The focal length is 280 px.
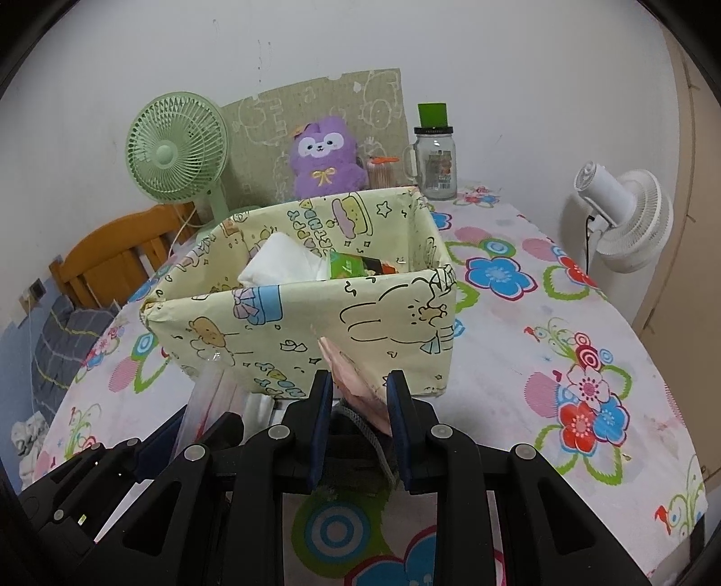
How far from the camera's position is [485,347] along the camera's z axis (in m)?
0.201

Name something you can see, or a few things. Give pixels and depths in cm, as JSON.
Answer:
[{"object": "pink pouch", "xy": [355, 383], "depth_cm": 13.3}]

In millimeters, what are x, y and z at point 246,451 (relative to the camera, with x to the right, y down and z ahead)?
(-32, 41, 67)

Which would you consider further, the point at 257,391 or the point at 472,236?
the point at 472,236

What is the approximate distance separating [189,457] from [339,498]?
0.105 m

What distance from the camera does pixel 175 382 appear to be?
221 mm

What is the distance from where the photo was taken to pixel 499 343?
0.201m

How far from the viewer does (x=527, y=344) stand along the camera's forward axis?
19.5 cm

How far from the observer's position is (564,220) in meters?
0.608

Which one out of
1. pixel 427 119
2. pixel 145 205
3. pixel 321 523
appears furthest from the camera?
pixel 145 205

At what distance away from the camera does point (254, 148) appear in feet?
1.750

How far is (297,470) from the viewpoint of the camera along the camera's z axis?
0.065 meters

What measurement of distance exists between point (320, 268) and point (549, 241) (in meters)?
0.319

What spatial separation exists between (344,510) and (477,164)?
2.237 ft

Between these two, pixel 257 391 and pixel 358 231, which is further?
pixel 358 231

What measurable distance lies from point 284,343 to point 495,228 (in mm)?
348

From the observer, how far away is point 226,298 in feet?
0.424

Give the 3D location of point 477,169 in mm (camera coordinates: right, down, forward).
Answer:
(282, -330, 555)
